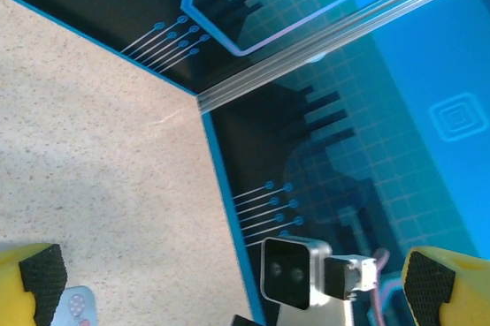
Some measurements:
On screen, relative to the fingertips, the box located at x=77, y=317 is lower.
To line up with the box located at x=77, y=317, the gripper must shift left.
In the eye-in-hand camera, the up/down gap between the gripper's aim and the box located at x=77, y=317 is 18.8cm down.
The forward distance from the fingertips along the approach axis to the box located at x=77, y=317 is 11.3cm.
